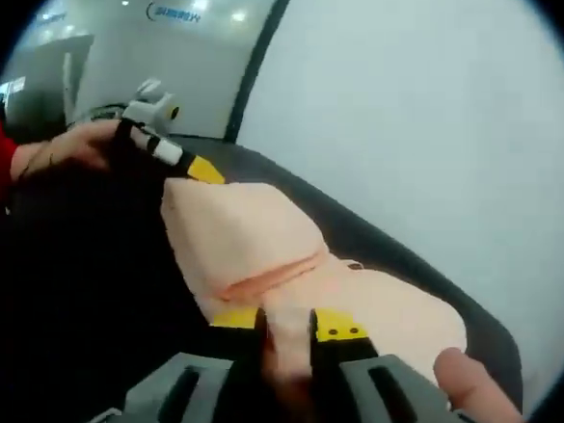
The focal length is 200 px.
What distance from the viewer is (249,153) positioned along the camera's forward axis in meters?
0.725

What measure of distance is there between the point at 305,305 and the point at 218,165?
42.6cm

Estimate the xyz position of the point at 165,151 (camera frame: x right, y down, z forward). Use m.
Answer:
(-0.136, -0.070, 0.202)

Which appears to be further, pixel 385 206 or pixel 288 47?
pixel 288 47

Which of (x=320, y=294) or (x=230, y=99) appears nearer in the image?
(x=320, y=294)

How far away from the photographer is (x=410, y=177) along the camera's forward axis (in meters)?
0.372

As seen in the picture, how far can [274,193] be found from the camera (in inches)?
10.43

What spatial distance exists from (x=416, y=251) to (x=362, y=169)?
0.234 m

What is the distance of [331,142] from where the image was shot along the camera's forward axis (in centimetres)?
52.7

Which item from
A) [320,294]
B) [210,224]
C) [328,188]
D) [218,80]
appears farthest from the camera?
[218,80]

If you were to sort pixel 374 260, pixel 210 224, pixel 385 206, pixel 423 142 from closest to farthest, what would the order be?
1. pixel 210 224
2. pixel 374 260
3. pixel 423 142
4. pixel 385 206

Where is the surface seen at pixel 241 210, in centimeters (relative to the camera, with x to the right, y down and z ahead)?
(-4.0, -0.1, 20.1)

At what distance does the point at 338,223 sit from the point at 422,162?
0.753ft

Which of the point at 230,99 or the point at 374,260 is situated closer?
the point at 374,260

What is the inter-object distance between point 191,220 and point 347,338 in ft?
0.490

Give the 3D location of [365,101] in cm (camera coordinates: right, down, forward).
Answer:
(21.0, -28.2, 43.2)

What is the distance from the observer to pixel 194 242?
0.146 metres

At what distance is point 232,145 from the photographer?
782 millimetres

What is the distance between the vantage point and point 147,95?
0.198m

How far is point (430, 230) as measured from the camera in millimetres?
340

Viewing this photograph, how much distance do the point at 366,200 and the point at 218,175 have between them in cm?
35.7

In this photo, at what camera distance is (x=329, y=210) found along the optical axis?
0.427m

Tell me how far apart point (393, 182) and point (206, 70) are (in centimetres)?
81.2
